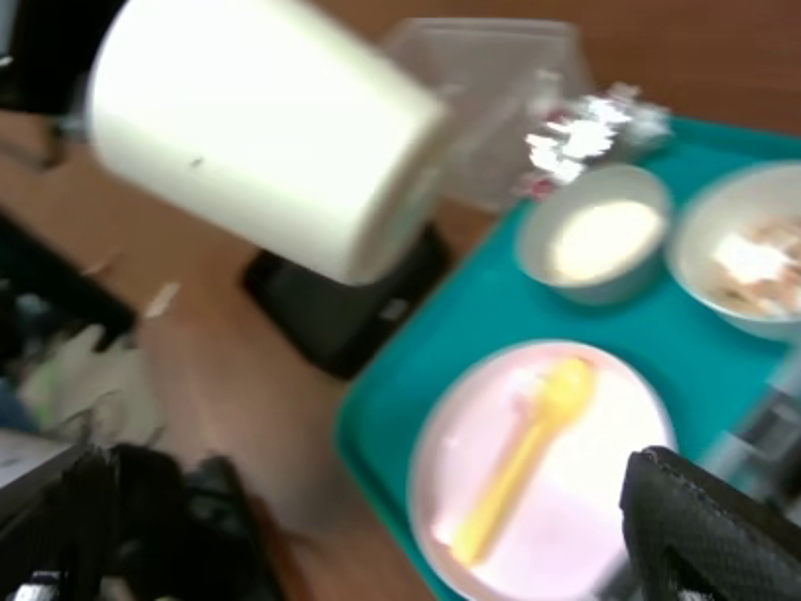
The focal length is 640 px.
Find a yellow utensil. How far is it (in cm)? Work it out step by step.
Pixel: (567, 387)
Edge pixels: (455, 555), (586, 361)
Size in the image = √((586 - 455)² + (555 - 361)²) = 234 px
True size ≈ 16.1 cm
Distance = focal length · true size / size in the image = 640 · 16.1 / 234 = 44.0 cm
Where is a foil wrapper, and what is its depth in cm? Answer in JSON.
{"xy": [607, 127], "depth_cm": 53.7}
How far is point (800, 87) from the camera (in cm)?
52.1
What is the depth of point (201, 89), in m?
0.156
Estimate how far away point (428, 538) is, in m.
0.443
